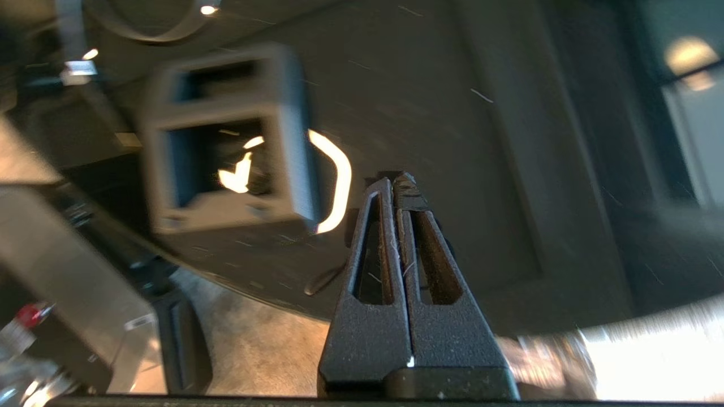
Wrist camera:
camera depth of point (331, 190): 10 in
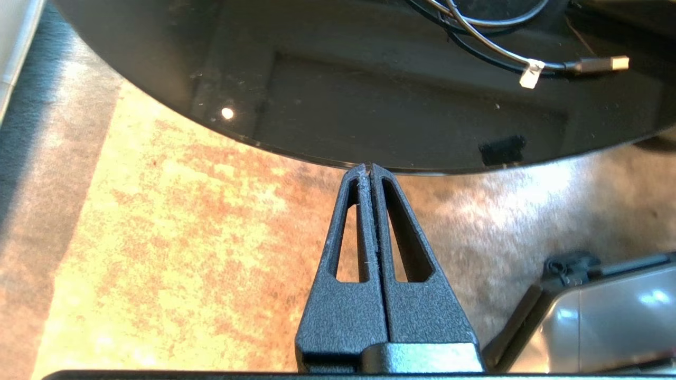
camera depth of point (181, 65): 11 in
